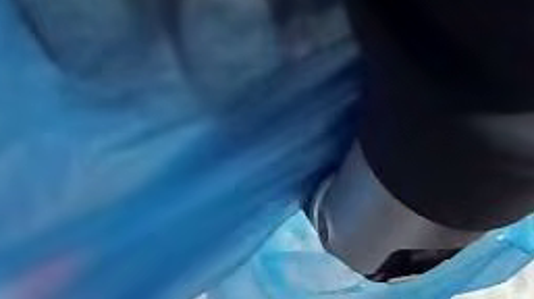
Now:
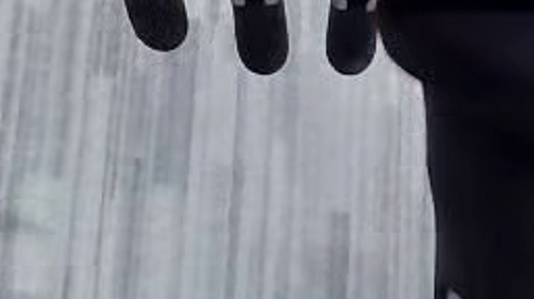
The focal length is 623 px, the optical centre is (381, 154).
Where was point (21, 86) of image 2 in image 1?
out of view
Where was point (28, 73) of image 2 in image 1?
out of view
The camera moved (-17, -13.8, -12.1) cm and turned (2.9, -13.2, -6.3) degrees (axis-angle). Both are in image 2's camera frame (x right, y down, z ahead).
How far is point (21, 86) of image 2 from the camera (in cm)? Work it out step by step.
Same point in image 1: out of view, so can't triangulate
Depth ≈ 53.3 cm
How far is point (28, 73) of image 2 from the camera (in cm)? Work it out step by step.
Same point in image 1: out of view, so can't triangulate
Depth ≈ 53.6 cm
